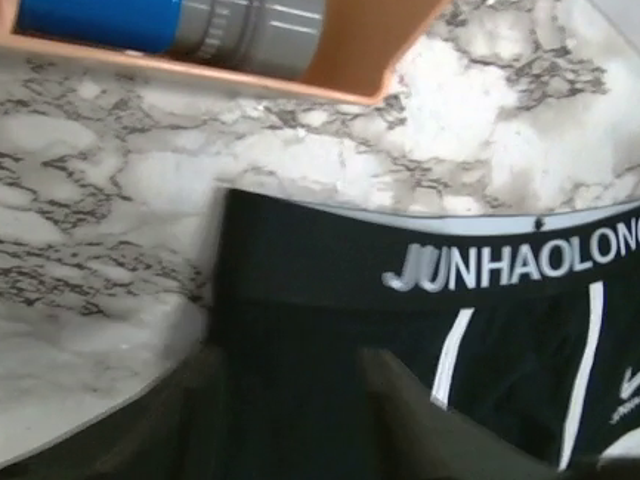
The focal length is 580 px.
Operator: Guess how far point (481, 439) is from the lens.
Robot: The estimated depth of point (481, 439) from the camera is 86 mm.
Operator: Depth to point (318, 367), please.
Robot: From where the picture was taken, point (318, 367) is about 199 mm away.
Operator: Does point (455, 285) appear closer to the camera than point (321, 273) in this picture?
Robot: No.
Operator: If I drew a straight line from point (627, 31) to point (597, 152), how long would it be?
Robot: Taking depth into account, point (627, 31) and point (597, 152) are 53 mm apart.
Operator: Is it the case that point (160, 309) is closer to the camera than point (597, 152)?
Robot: Yes.
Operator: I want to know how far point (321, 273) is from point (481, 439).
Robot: A string stretched from point (321, 273) to point (481, 439) would measure 108 mm.
